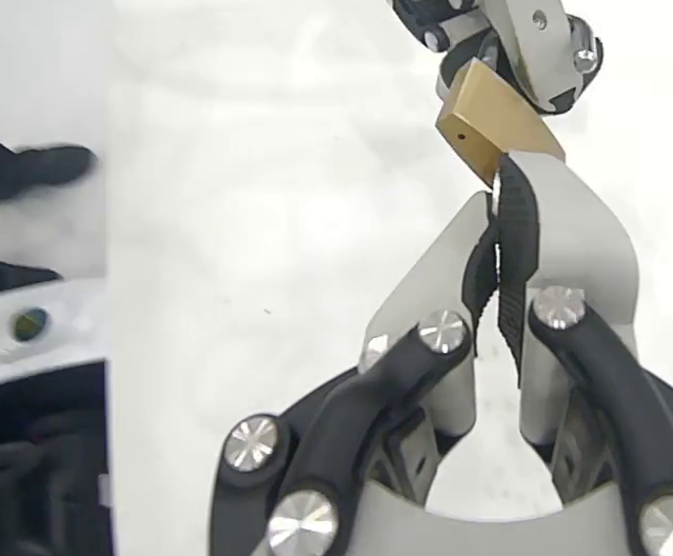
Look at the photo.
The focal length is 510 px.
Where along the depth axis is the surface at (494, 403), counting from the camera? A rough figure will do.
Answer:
Roughly 30 centimetres from the viewpoint.
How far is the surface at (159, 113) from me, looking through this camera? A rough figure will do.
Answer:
Looks like 46 centimetres.
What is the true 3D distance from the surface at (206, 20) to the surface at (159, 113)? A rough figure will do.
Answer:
11 centimetres or so.
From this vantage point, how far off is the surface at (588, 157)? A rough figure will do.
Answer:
The surface at (588, 157) sits about 32 centimetres away.
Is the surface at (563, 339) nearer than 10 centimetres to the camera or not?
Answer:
Yes.
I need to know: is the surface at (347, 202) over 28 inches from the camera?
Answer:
No.
